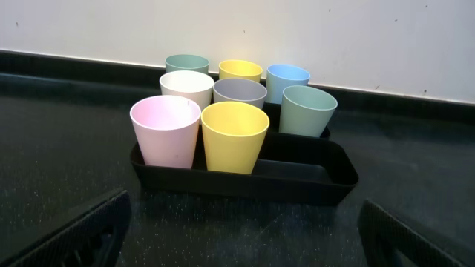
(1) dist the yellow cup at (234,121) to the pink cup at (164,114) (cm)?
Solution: 8.5
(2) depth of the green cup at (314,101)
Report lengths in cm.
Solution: 36.1
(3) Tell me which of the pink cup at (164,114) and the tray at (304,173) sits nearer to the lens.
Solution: pink cup
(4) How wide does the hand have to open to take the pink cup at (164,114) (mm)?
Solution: 64
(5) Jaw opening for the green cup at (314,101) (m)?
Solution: 0.067
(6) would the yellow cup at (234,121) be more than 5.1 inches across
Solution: no
